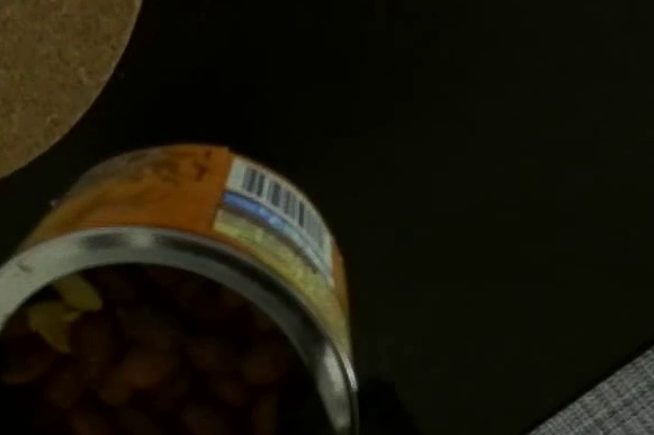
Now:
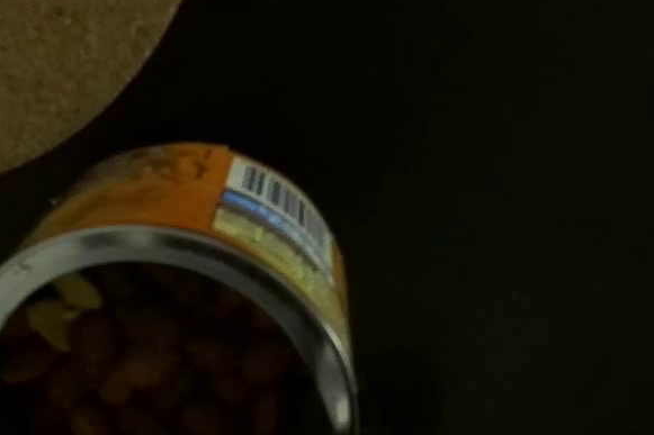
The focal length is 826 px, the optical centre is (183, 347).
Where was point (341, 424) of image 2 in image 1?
on the gripper
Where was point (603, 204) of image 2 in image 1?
[376, 325]
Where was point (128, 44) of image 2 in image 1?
[44, 129]
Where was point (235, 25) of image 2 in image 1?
[128, 134]
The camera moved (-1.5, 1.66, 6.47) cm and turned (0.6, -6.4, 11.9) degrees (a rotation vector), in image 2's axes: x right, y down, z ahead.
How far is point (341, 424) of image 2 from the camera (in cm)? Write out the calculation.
In image 1: it moves with the camera, so can't triangulate
Depth ≈ 15.6 cm
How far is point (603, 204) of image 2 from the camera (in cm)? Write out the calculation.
In image 1: (376, 325)
Lens distortion: small
Without the rotation = (376, 325) rotated by (-0.6, 6.4, -11.9) degrees = (467, 283)
Disparity in x = 467 − 603 = -136 px
Pixels from centre = 467 − 183 = 284 px
Depth = (focal length × move right − pixels from centre × move ahead) / disparity = (826 × (-1.5) − 284 × 6.47) / (-136) = (-1239 − 1837.48) / (-136) = -3076.48 / (-136) = 22.6 cm
